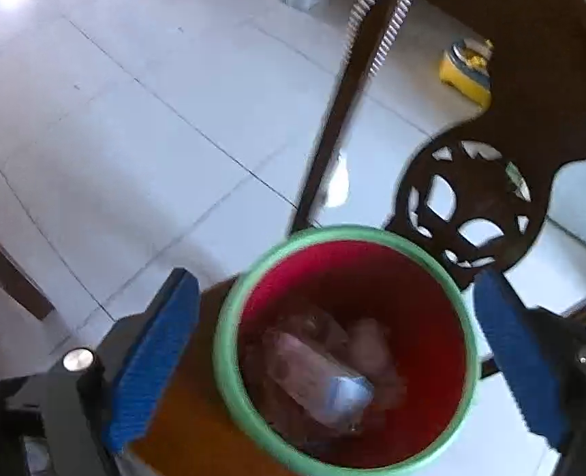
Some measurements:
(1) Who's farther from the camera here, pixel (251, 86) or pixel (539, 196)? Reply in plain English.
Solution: I think pixel (251, 86).
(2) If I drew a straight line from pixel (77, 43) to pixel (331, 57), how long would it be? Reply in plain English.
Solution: approx 1.09 m
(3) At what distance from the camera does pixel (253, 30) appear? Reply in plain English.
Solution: The camera is 1.62 m from pixel (253, 30).
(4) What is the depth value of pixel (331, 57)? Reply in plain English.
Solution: That's 1.61 m.
